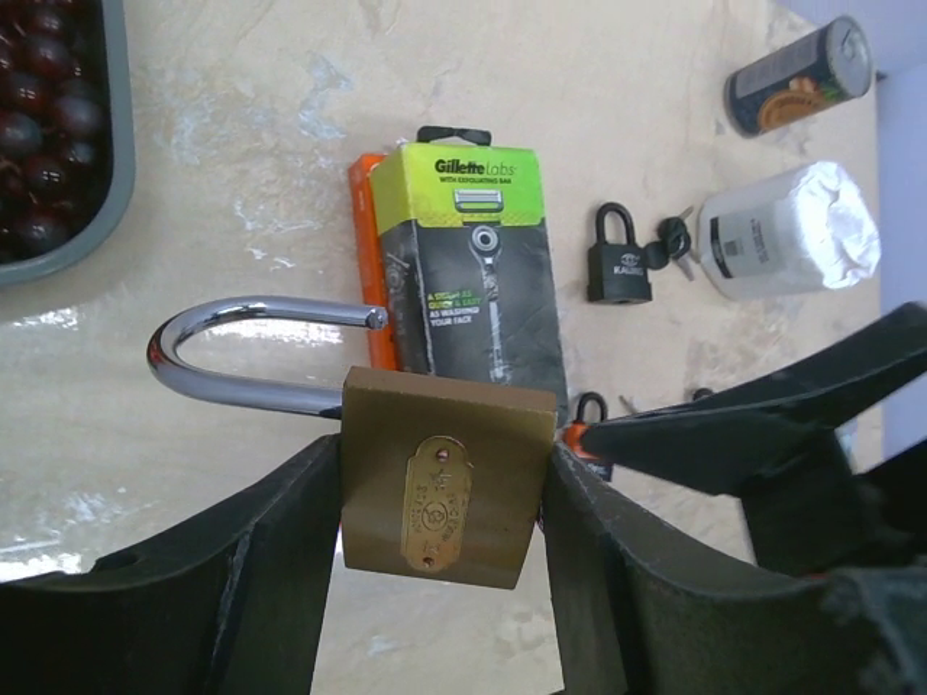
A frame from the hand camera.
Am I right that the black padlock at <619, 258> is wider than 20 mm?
yes
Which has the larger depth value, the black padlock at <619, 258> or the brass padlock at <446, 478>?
the black padlock
